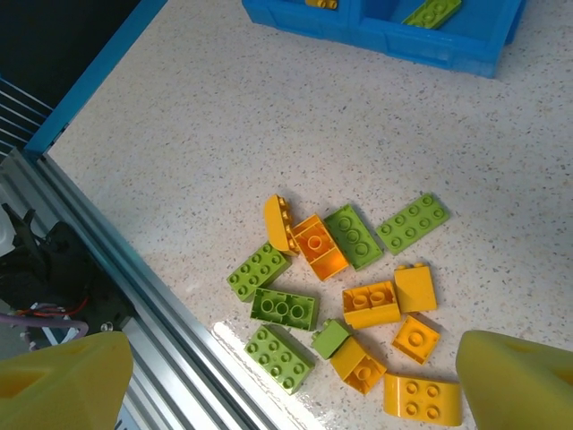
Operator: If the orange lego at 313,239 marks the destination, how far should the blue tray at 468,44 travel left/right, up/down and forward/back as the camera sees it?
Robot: left: 14.2 cm / down: 18.1 cm / forward: 1.6 cm
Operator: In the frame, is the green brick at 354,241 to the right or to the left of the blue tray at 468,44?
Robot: left
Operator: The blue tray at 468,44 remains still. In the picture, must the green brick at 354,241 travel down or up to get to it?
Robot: up
